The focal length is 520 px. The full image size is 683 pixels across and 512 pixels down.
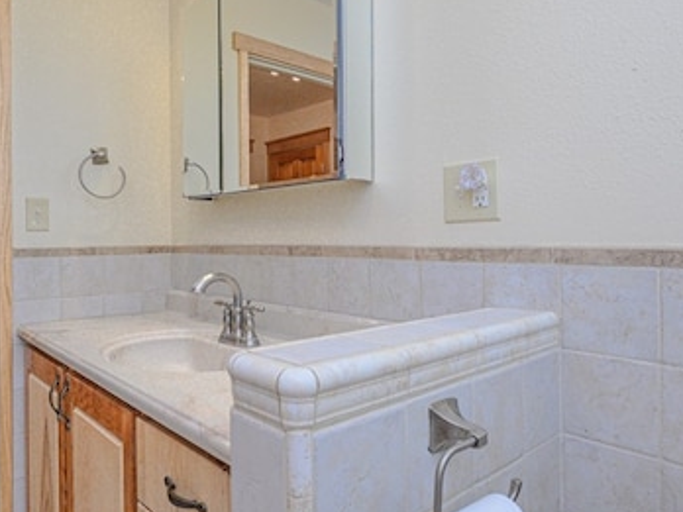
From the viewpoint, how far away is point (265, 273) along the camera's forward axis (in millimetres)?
1683

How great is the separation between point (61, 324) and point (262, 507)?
55.0 inches

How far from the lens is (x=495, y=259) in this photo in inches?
44.4

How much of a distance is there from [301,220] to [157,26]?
116 cm

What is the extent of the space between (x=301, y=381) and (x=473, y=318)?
482 millimetres

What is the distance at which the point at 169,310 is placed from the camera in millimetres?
2063

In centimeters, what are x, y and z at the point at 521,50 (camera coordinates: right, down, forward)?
(36, -42, 107)

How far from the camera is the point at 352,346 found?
2.39ft

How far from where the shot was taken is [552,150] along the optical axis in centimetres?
104

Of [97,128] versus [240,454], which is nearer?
[240,454]

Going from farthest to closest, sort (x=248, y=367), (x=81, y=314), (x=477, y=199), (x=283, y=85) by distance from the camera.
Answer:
(x=81, y=314)
(x=283, y=85)
(x=477, y=199)
(x=248, y=367)

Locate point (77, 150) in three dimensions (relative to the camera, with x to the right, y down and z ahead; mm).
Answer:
(-979, -393, 1841)

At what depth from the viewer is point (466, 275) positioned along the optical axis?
46.4 inches

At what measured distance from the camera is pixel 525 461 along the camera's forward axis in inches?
38.0

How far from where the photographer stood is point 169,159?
210 centimetres

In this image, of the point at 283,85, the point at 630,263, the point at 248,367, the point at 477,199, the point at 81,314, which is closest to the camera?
the point at 248,367

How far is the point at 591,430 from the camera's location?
1021 millimetres

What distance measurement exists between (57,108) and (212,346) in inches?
40.9

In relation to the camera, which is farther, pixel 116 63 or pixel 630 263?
pixel 116 63

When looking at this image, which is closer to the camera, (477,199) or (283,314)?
(477,199)

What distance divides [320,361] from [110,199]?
1.61 meters

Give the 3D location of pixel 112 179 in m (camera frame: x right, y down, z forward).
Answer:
(-0.89, -0.30, 1.95)

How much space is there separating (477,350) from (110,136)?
1662 mm
